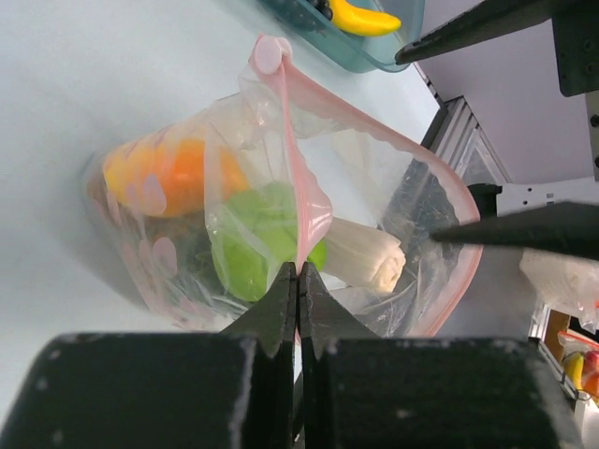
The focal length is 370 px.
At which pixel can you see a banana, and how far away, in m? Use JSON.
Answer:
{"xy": [363, 18], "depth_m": 0.533}

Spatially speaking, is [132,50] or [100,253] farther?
[132,50]

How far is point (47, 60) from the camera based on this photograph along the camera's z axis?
1.087ft

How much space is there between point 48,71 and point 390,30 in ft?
1.539

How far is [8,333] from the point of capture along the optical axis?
299mm

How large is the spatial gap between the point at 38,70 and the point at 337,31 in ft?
1.086

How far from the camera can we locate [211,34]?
1.427 feet

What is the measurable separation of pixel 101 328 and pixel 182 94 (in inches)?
10.13

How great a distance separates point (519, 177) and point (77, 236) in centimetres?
90.8

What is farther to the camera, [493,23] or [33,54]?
[33,54]

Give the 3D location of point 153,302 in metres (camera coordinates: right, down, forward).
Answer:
(-0.140, 0.071, 0.343)

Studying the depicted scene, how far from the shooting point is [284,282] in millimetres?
121

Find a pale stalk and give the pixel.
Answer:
(367, 253)

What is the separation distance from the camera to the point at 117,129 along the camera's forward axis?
0.362 meters

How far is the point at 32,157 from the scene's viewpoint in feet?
1.044

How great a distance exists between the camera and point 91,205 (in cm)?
34.2

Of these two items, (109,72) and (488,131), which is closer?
(109,72)

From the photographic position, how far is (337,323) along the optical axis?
0.087m

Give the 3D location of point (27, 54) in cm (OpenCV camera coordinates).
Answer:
(-24.5, -15.4, 32.3)
